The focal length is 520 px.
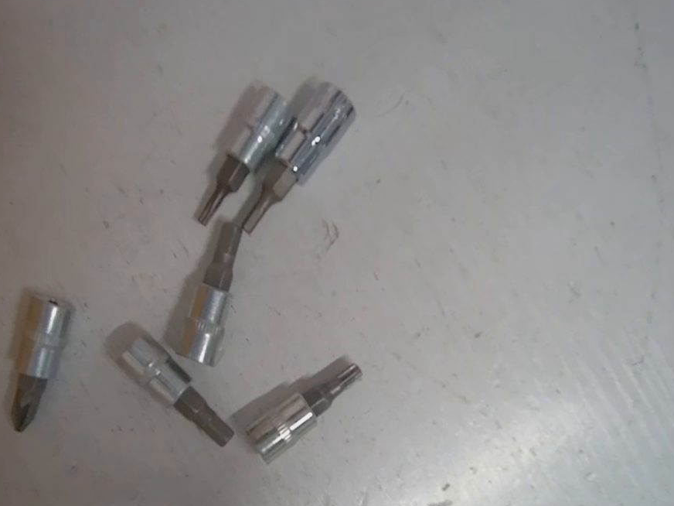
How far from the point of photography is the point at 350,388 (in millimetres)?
141

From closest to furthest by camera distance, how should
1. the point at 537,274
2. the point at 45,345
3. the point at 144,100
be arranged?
the point at 45,345
the point at 144,100
the point at 537,274

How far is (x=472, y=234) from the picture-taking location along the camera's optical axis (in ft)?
0.505

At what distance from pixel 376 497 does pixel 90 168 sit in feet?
0.371

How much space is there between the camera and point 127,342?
12.8cm

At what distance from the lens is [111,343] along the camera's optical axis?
5.02 inches

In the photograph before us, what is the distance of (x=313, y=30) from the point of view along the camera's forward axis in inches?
5.87

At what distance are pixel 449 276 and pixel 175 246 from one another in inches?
2.93

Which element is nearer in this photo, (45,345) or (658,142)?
(45,345)

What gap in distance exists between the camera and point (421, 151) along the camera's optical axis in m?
0.153

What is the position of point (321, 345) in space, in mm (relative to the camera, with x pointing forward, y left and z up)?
(141, 5, -24)

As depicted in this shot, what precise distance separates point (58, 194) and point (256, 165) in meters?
0.053

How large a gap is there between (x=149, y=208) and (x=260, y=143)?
1.30 inches

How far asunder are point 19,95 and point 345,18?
88 mm

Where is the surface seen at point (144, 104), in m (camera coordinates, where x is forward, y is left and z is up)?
(0.137, 0.051, 0.036)

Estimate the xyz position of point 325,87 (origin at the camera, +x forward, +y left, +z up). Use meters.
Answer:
(0.143, 0.004, 0.039)

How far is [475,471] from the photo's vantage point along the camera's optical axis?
147 millimetres

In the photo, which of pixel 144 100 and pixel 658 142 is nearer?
pixel 144 100

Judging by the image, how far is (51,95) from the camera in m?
0.131

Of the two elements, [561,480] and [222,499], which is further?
[561,480]

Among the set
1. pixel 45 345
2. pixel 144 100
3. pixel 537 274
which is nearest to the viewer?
pixel 45 345

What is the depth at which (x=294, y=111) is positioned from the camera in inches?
5.67

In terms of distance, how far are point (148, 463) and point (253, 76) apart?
0.100m
